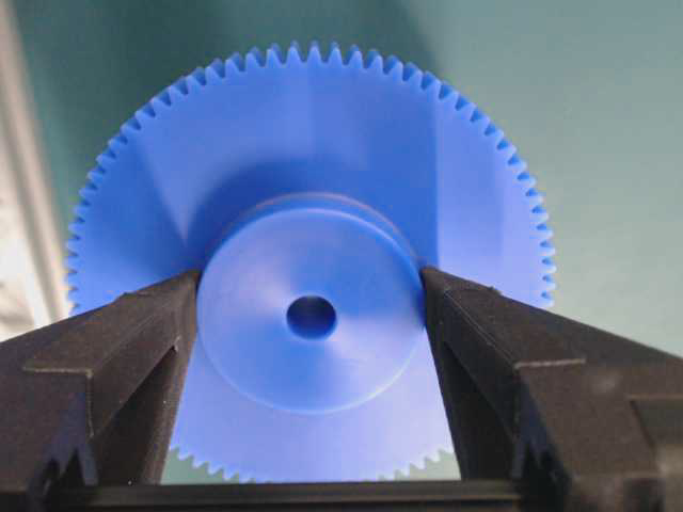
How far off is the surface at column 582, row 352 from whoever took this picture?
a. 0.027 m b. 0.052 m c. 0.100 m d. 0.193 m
c

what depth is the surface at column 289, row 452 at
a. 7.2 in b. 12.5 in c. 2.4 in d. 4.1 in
a

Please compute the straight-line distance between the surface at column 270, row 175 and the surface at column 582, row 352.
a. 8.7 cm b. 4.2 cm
a

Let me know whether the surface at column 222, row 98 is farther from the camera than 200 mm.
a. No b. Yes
a

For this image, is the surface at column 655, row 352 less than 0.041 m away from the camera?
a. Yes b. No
b

